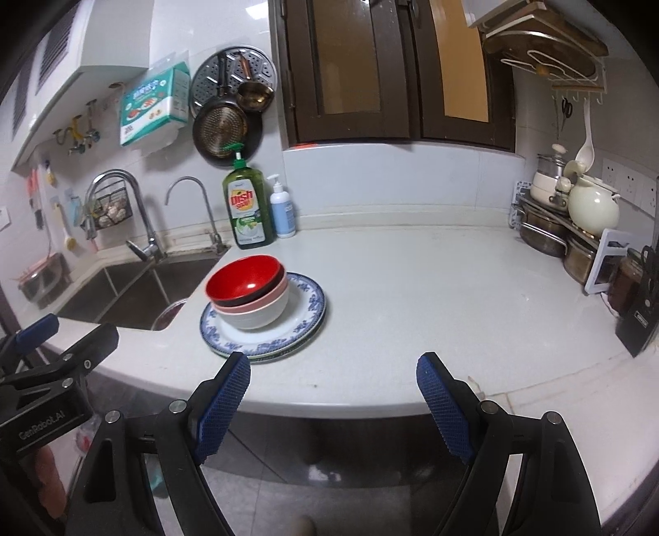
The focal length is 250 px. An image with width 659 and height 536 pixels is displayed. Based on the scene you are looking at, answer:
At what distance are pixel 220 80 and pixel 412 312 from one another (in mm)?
741

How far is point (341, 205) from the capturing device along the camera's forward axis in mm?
695

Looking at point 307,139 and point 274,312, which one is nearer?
point 274,312

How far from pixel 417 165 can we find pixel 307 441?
2.271 ft

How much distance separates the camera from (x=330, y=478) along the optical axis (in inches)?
21.66

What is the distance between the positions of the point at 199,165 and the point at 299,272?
48.4 cm

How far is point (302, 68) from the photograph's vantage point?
1.680 ft

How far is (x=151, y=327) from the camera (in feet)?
1.463

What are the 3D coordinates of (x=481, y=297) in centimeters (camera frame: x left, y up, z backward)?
(-26.7, -2.4, -40.2)

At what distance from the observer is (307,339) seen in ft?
1.134

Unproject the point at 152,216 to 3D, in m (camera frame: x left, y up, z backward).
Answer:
(0.654, 0.245, -0.726)

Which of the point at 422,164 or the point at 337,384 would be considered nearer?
the point at 337,384

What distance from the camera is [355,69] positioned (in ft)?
1.689

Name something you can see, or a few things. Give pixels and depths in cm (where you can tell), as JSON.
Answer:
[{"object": "bowls", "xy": [245, 280], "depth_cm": 39.3}, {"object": "kettle", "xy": [593, 206]}]

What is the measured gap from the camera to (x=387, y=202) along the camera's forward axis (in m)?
0.680

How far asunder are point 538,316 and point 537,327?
3.6 centimetres

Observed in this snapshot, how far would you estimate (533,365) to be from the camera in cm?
26.1

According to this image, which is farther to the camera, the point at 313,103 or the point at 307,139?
the point at 307,139
